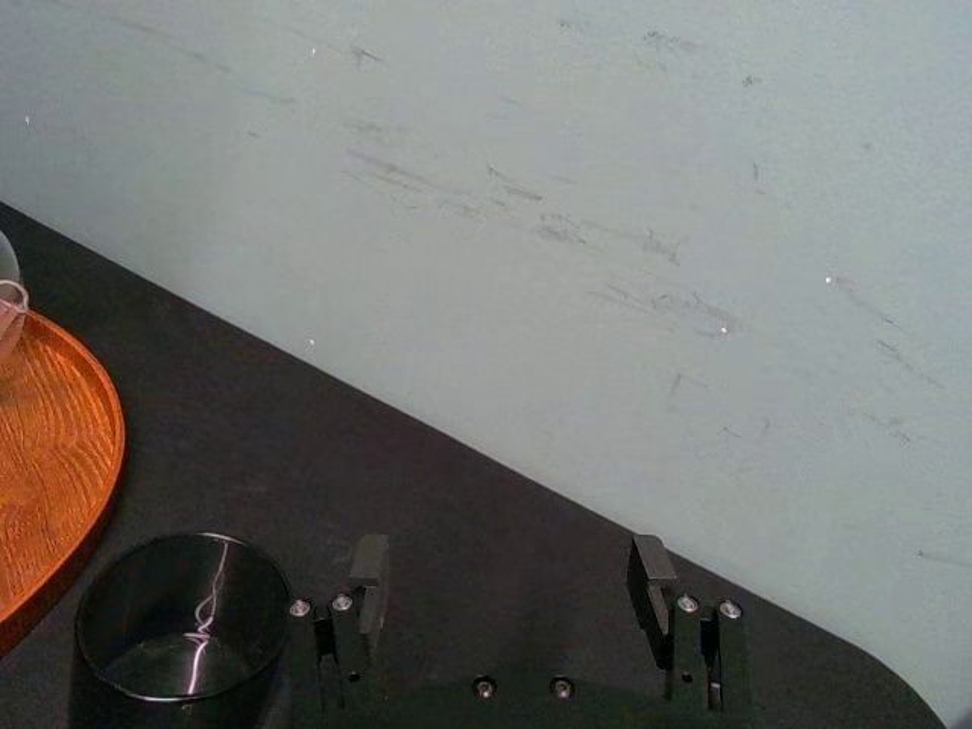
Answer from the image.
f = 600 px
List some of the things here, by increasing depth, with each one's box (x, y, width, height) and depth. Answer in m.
- black cup: [70, 533, 220, 196], 0.238 m
- orange wooden tray: [0, 311, 125, 345], 0.313 m

